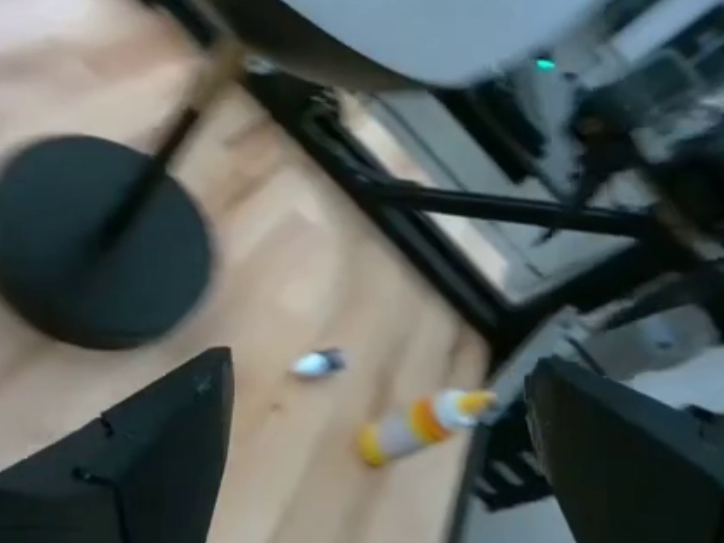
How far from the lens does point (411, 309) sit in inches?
23.04

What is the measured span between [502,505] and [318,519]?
1.562ft

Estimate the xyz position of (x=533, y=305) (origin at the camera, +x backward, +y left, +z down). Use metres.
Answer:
(-0.631, -0.190, 0.039)

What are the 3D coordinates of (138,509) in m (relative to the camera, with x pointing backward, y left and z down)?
(-0.062, 0.026, 0.027)

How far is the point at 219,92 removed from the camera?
0.279 metres

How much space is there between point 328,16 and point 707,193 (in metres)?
0.290

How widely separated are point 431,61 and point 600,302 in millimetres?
468

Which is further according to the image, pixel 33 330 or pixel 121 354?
pixel 121 354

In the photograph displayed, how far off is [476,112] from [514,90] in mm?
67

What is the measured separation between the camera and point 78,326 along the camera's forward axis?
313mm

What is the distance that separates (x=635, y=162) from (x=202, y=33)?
1.389ft

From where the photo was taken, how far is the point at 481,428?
56.5 centimetres

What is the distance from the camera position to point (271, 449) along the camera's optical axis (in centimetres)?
38.6

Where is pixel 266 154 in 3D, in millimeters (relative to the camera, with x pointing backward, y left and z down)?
(-550, 95, -116)

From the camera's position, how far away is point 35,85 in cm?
40.2

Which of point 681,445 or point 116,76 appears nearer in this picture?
point 681,445

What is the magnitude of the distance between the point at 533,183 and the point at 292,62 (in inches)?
31.32

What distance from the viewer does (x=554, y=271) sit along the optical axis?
636mm

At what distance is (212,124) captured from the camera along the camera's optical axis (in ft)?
1.697

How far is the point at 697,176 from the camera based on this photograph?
0.353 metres

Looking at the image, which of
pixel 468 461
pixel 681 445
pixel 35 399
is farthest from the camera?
pixel 468 461

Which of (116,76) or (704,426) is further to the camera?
(116,76)

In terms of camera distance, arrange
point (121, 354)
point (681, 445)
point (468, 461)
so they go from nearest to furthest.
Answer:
1. point (681, 445)
2. point (121, 354)
3. point (468, 461)
